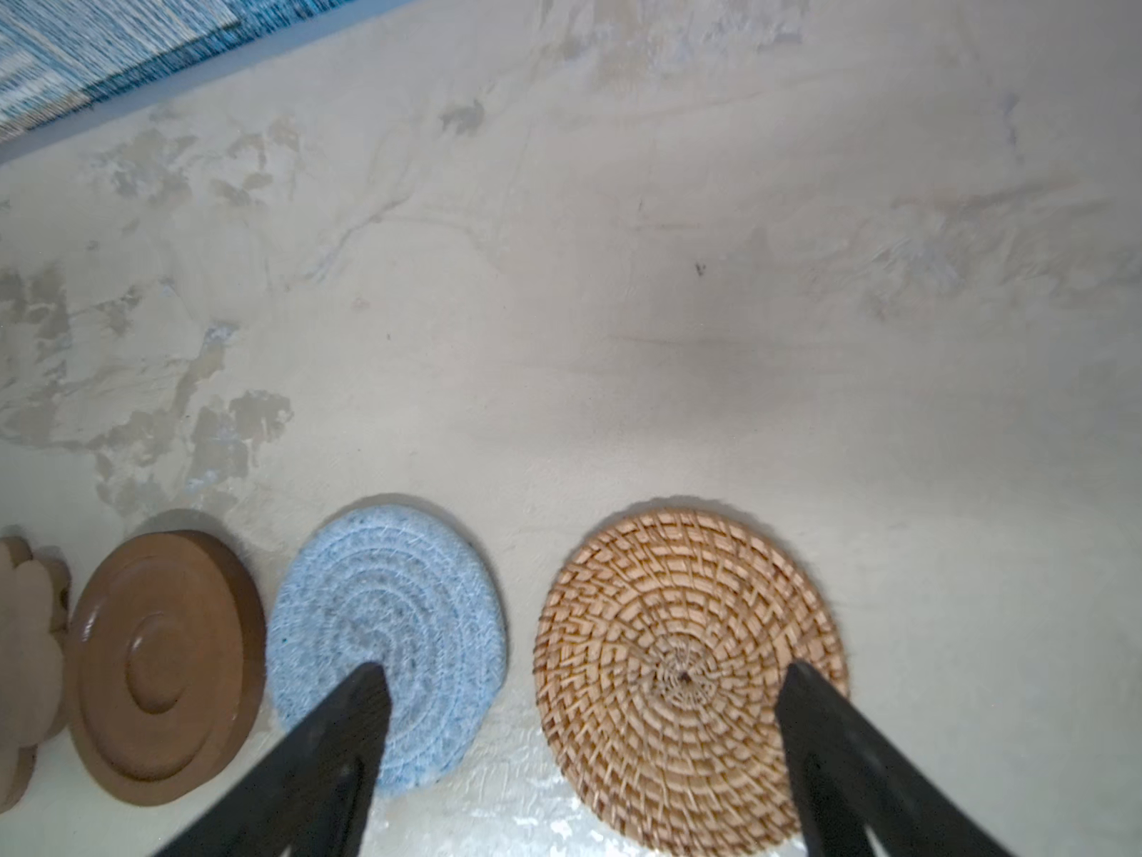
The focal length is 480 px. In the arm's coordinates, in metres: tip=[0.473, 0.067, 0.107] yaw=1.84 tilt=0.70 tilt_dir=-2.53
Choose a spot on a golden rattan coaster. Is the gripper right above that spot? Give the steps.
Golden rattan coaster: at (679, 617)
Spot straight below the gripper: (641, 616)
Offset right in the picture ≈ 0.014 m
Offset up in the picture ≈ 0.000 m
Picture right, in the arm's axes = (cos(yaw), sin(yaw)) = (cos(1.84), sin(1.84)) = (-0.266, 0.964)
Picture up, in the arm's axes = (-sin(yaw), cos(yaw)) = (-0.964, -0.266)
Move = offset right × picture right + offset up × picture up = 0.014 × (-0.266, 0.964) + 0.000 × (-0.964, -0.266) = (-0.004, 0.013) m
Goal = tip + move = (0.473, 0.067) + (-0.004, 0.013) = (0.469, 0.080) m
Length of the move = √((-0.004)² + 0.013²) = 0.014 m
Lined up (within 0.02 m)? 0.014 < 0.02, so yes
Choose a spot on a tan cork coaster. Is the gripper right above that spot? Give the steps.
Tan cork coaster: at (13, 680)
Spot straight below the gripper: (641, 616)
Offset right in the picture ≈ -0.322 m
Offset up in the picture ≈ -0.042 m
Picture right, in the arm's axes = (cos(yaw), sin(yaw)) = (cos(1.84), sin(1.84)) = (-0.266, 0.964)
Picture up, in the arm's axes = (-sin(yaw), cos(yaw)) = (-0.964, -0.266)
Move = offset right × picture right + offset up × picture up = -0.322 × (-0.266, 0.964) + (-0.042) × (-0.964, -0.266) = (0.126, -0.299) m
Goal = tip + move = (0.473, 0.067) + (0.126, -0.299) = (0.599, -0.232) m
Length of the move = √(0.126² + (-0.299)²) = 0.324 m
Lined up (within 0.02 m)? 0.324 ≥ 0.02, so no
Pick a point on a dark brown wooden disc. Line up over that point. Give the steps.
Dark brown wooden disc: at (165, 638)
Spot straight below the gripper: (641, 616)
Offset right in the picture ≈ -0.222 m
Offset up in the picture ≈ -0.018 m
Picture right, in the arm's axes = (cos(yaw), sin(yaw)) = (cos(1.84), sin(1.84)) = (-0.266, 0.964)
Picture up, in the arm's axes = (-sin(yaw), cos(yaw)) = (-0.964, -0.266)
Move = offset right × picture right + offset up × picture up = -0.222 × (-0.266, 0.964) + (-0.018) × (-0.964, -0.266) = (0.076, -0.209) m
Goal = tip + move = (0.473, 0.067) + (0.076, -0.209) = (0.549, -0.142) m
Length of the move = √(0.076² + (-0.209)²) = 0.222 m
Lined up already (within 0.02 m)? 0.222 ≥ 0.02, so no
